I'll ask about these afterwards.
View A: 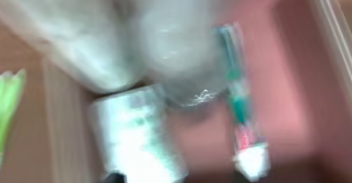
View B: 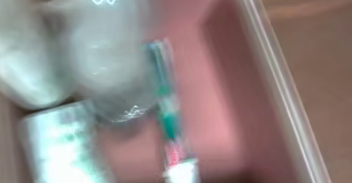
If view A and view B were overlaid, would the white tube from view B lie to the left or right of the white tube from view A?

left

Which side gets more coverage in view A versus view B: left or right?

left

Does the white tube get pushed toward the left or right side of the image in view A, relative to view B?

right

